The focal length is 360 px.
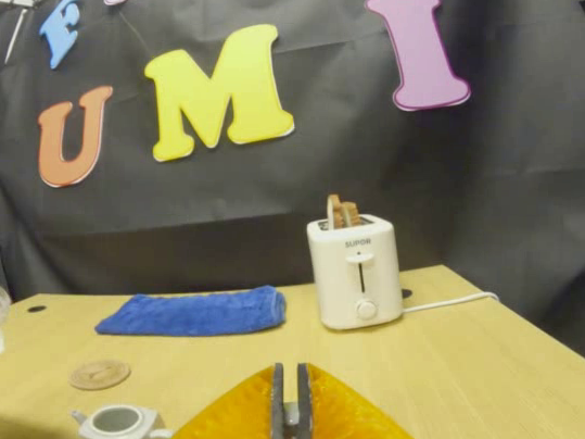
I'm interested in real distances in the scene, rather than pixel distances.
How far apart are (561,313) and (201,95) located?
986 millimetres

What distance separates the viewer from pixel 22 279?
91.9cm

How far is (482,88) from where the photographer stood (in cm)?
57.3

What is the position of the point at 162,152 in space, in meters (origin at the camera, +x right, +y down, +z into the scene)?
(-0.318, -0.183, 0.788)

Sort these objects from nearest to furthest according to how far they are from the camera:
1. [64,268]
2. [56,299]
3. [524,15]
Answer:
[524,15]
[56,299]
[64,268]

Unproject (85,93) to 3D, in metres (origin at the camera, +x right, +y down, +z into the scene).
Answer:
(-0.633, -0.429, 0.850)

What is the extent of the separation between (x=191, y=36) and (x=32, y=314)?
35.43 inches

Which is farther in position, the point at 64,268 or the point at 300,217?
the point at 64,268

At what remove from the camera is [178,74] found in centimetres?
77.0

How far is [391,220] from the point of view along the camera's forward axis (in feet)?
2.286

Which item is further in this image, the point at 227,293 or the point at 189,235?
the point at 189,235

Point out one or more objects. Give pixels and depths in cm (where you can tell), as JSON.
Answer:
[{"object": "wooden table", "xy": [488, 379], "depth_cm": 27.5}, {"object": "round coaster", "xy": [100, 375], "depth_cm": 37.0}, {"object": "teapot", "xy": [116, 426]}, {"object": "folded blue cloth", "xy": [193, 312], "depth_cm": 59.1}, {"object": "white toaster", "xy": [358, 271], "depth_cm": 46.8}]

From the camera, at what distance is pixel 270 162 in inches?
28.55

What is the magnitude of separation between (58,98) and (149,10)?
437 millimetres

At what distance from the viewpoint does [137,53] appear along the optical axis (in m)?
0.803

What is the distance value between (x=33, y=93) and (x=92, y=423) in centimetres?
126.6

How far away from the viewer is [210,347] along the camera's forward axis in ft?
1.554

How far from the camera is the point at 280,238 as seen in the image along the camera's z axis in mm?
731
